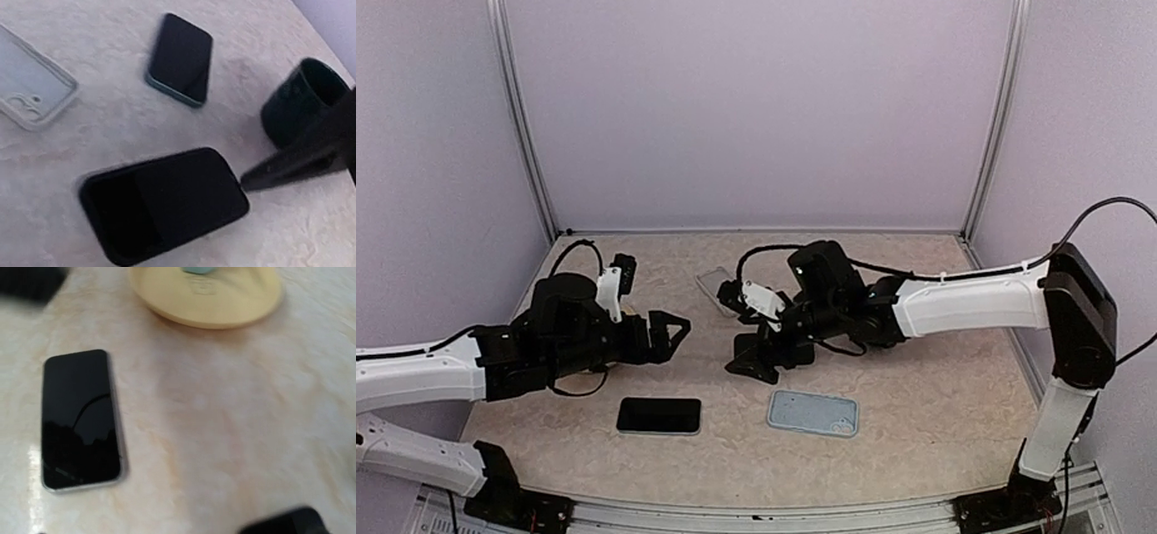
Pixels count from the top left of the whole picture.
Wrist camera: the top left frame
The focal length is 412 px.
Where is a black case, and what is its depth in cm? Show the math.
Pixel: (164, 203)
Endpoints: (147, 160), (181, 244)
Span in pixels = √((181 − 147)² + (244 − 160)²) = 91 px
True span ≈ 7.7 cm
Depth = focal length × true span ÷ span in pixels = 412 × 7.7 ÷ 91 = 34.9 cm
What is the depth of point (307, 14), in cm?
80.7
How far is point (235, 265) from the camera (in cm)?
34.3
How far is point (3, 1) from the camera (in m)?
0.404
